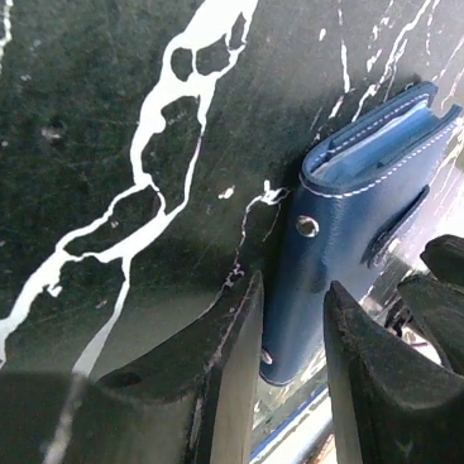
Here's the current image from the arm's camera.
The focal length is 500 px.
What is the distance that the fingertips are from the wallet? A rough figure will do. Approx. 4 centimeters
